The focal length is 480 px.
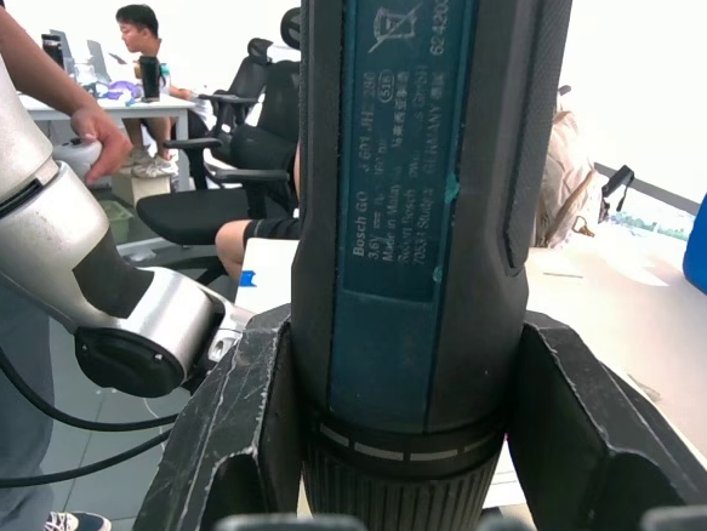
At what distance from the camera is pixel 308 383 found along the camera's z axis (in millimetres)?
73

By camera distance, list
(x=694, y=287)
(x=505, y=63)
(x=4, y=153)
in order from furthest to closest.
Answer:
1. (x=694, y=287)
2. (x=4, y=153)
3. (x=505, y=63)

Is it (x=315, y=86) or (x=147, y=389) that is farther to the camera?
(x=147, y=389)

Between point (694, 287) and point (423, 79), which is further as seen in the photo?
point (694, 287)

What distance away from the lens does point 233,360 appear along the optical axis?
7.0 centimetres

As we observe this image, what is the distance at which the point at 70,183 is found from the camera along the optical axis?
0.858ft

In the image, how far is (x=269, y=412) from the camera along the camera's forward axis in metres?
0.06

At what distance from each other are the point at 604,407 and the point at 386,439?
0.03 meters

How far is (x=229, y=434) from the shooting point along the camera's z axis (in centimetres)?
5.9

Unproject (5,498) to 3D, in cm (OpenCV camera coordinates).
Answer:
(-58.7, 39.4, 81.0)

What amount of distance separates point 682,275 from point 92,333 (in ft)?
2.50

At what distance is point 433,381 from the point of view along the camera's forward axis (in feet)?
0.22

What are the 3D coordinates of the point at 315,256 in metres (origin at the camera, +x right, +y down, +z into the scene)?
(-0.005, -0.001, 0.066)

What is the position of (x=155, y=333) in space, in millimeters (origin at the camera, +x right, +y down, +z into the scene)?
(-112, 39, 273)

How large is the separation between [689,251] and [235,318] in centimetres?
67.6

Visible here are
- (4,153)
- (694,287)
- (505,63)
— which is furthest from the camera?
(694,287)

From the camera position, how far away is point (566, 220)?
92.9cm

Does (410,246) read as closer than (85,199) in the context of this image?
Yes

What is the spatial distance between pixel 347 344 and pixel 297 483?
0.02m

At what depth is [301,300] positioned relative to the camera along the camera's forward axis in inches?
2.74

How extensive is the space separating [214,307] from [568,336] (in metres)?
0.27

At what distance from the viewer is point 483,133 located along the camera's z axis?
0.06 meters
